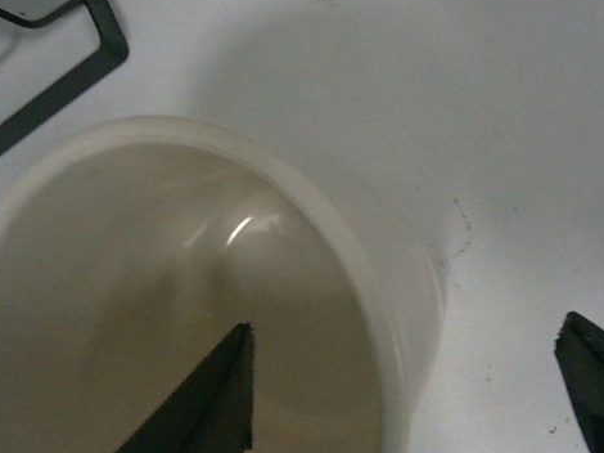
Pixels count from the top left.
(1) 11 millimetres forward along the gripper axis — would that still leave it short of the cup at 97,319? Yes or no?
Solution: yes
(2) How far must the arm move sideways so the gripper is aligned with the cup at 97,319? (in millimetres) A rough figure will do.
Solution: 72 millimetres left
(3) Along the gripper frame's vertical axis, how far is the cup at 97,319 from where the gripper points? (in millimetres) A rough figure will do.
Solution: 22 millimetres down
